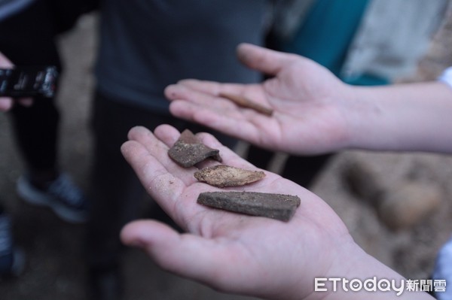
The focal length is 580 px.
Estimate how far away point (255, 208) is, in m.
1.045
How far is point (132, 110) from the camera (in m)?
1.394
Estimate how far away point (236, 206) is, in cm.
105.0
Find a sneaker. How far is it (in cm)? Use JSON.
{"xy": [56, 198], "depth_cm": 174.9}
